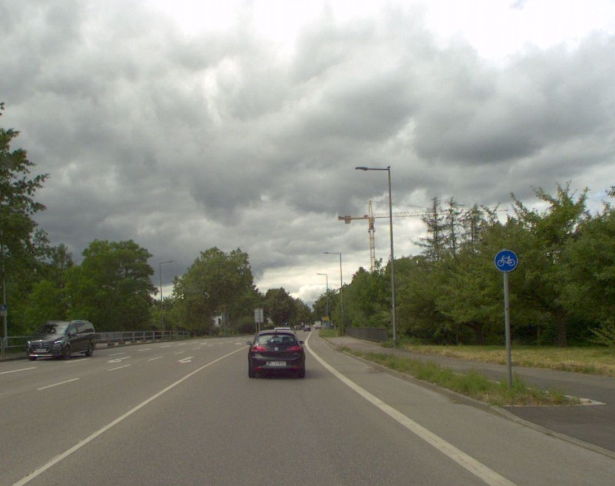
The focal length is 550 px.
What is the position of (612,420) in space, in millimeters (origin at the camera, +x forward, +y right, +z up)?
(8163, 4354, -2565)

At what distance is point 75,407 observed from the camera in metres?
9.55

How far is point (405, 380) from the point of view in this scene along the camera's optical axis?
577 inches

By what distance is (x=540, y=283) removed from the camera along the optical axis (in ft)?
81.3

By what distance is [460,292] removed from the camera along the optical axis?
25.8 m

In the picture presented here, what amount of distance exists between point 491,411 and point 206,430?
4.90 meters

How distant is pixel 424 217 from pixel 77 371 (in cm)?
5017

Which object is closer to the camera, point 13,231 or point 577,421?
point 577,421

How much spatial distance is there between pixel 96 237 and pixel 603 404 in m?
59.7

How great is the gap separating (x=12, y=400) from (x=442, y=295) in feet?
66.2

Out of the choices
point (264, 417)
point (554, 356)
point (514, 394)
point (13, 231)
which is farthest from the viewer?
point (13, 231)

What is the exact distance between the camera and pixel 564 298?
23220mm

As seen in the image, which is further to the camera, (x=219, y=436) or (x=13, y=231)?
(x=13, y=231)

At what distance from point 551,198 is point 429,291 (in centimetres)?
800

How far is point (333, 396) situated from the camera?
11.2 m

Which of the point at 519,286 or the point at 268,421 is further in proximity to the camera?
the point at 519,286

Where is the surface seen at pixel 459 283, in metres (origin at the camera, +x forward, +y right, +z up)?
(26.38, 6.89, -1.97)

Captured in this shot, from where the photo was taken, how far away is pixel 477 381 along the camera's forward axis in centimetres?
1131

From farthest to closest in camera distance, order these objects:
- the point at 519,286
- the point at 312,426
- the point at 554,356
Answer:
the point at 519,286 → the point at 554,356 → the point at 312,426

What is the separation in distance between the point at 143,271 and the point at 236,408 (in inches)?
2140

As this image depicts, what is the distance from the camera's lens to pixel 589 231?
18.8 metres

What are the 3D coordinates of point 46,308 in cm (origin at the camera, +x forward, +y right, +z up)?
(5573, -2813, -683)

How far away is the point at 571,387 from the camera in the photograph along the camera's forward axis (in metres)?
11.4
